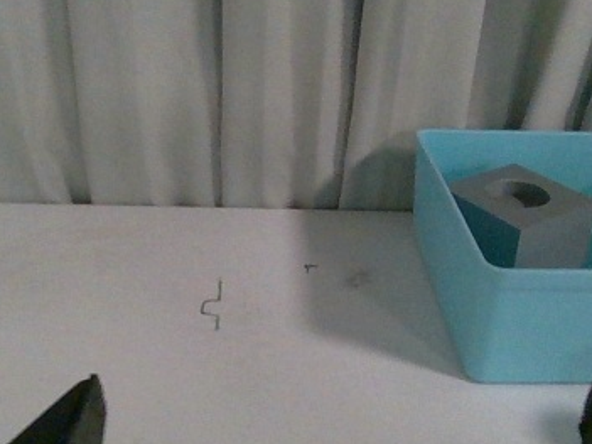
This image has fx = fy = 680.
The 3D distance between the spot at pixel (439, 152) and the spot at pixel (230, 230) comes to 21.0 centimeters.
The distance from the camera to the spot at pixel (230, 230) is 65.6 centimeters.
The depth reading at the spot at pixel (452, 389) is 47.6 centimeters.
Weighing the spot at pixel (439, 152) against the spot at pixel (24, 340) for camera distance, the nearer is the spot at pixel (24, 340).
